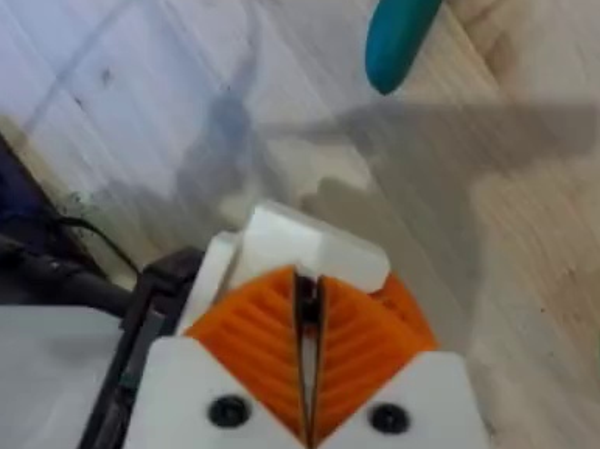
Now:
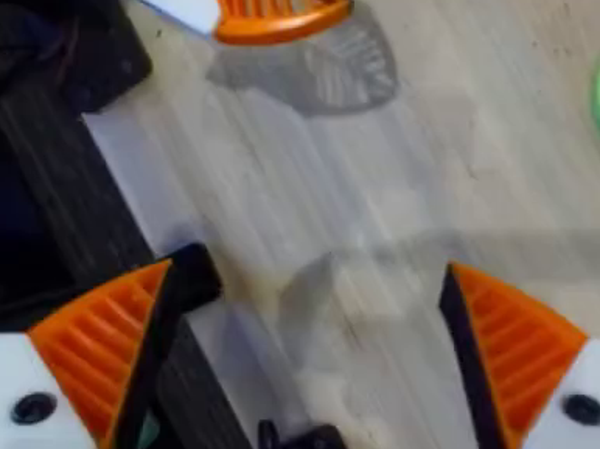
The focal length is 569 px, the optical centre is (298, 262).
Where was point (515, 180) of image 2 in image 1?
[533, 436]
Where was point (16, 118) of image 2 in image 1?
out of view
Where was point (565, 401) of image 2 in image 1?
on the gripper
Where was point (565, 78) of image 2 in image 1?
[576, 341]
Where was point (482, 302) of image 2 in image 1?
on the gripper
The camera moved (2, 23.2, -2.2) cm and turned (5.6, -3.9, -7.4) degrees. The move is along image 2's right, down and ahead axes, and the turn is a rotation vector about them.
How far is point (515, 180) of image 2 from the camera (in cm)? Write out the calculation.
Match in image 1: (533, 436)
Lens distortion: small
With the camera's turn undone = (533, 436) rotated by (-5.6, 3.9, 7.4) degrees = (560, 539)
Parallax in y = 539 - 180 = 359 px
Pixels from centre = 539 - 262 = 277 px
Depth = (focal length × move down - pixels from centre × move ahead) / parallax = (569 × 23.2 - 277 × (-2.2)) / 359 = (13200.8 - (-609.4)) / 359 = 13810.2 / 359 = 38.5 cm
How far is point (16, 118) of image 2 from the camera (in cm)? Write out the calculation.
Match in image 1: out of view, so can't triangulate
Estimated depth ≈ 132.4 cm
